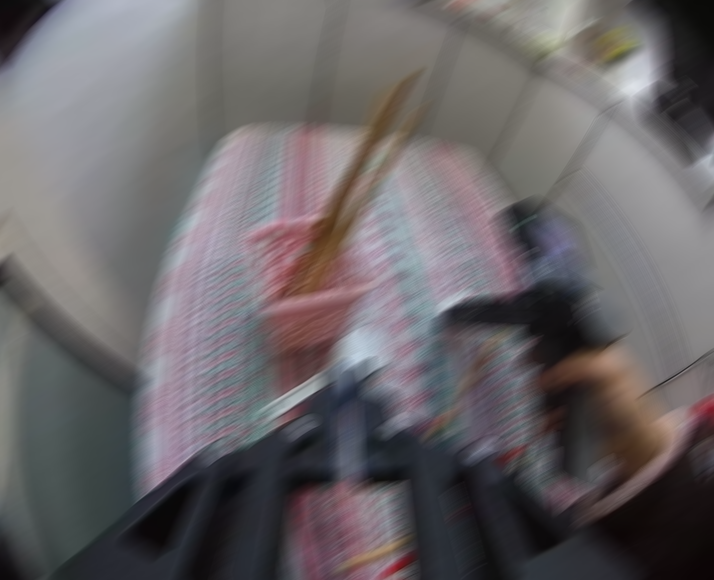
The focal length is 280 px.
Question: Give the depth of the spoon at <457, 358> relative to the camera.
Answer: About 29.4 centimetres

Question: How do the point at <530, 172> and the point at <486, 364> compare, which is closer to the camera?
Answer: The point at <486, 364>

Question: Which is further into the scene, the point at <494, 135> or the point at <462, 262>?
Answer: The point at <494, 135>

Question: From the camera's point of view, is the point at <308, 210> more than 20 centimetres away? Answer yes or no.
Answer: Yes

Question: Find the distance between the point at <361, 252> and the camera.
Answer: About 35.4 centimetres

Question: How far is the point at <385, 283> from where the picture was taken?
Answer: About 33.0 centimetres

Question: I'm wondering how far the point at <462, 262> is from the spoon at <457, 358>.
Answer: About 15.1 centimetres

